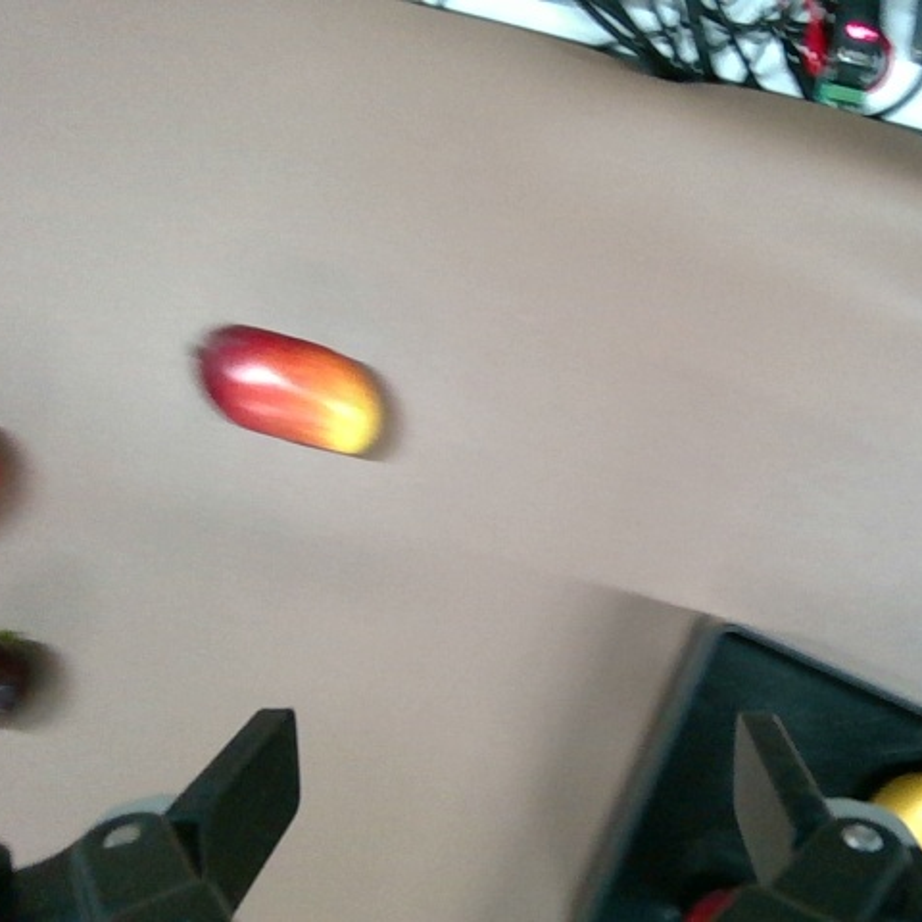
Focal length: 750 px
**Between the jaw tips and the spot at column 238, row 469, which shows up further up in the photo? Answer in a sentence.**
In the photo, the spot at column 238, row 469 appears further up.

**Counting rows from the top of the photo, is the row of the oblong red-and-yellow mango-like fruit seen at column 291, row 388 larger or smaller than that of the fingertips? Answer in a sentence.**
The row number is smaller for the oblong red-and-yellow mango-like fruit seen at column 291, row 388.

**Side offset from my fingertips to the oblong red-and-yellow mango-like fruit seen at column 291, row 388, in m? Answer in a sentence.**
The side-to-side move that centers the gripper on the oblong red-and-yellow mango-like fruit seen at column 291, row 388 is 0.153m to the left.

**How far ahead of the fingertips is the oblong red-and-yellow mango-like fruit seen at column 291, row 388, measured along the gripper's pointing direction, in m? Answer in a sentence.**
The approach depth from the fingertips to the oblong red-and-yellow mango-like fruit seen at column 291, row 388 is about 0.289m.

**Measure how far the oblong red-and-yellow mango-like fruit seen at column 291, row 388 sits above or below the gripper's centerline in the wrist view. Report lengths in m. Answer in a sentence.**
Measured in the wrist cam image, the oblong red-and-yellow mango-like fruit seen at column 291, row 388's vertical distance from the end effector's aim line is 0.085m up.

